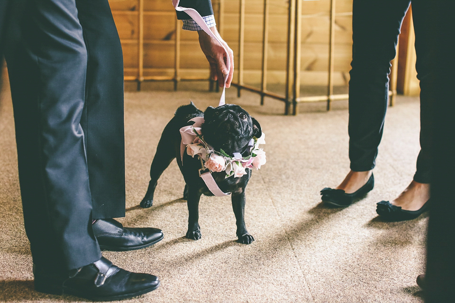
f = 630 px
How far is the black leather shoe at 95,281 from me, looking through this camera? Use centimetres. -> It's 144.5 centimetres away.
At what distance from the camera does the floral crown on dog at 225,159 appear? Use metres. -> I'd say 1.601 metres.
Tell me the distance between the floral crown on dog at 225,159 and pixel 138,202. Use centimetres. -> My estimate is 50.1 centimetres.
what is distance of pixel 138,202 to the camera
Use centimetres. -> About 199.2 centimetres from the camera.
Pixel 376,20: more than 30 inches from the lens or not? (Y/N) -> Y
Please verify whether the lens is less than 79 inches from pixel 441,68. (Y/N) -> Y
